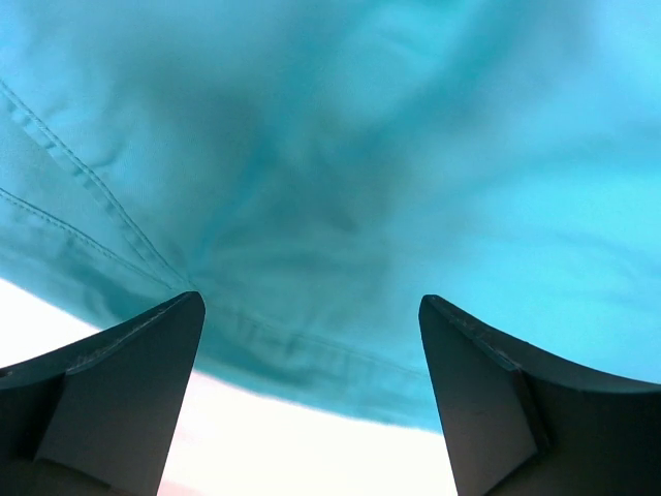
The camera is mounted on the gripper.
Give me the range from the camera to the spot at (406, 382). -> 22.6 cm
For this photo, is the trousers at (341, 155) or the spot at (607, 276) closer to the camera? -> The trousers at (341, 155)
Which one's nearer, the spot at (56, 340) or the spot at (481, 54)? -> The spot at (481, 54)
Given the spot at (185, 81) and the spot at (196, 222), return the one closer to the camera. -> The spot at (185, 81)
What's the z-distance of the spot at (346, 79) from the camera? -> 14.9 cm
